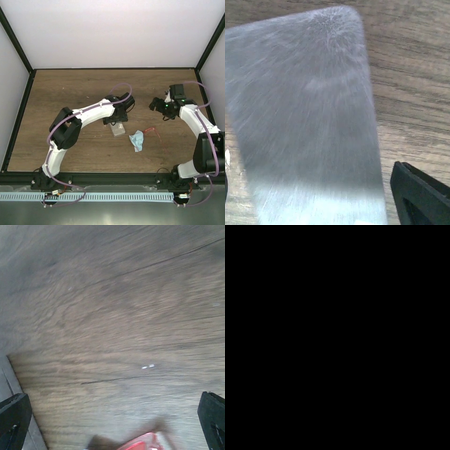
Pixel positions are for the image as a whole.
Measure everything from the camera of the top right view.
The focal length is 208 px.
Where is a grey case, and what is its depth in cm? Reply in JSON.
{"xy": [295, 92], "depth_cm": 12.4}
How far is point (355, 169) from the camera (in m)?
0.132
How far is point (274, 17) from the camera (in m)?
0.122
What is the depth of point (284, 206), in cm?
13.6
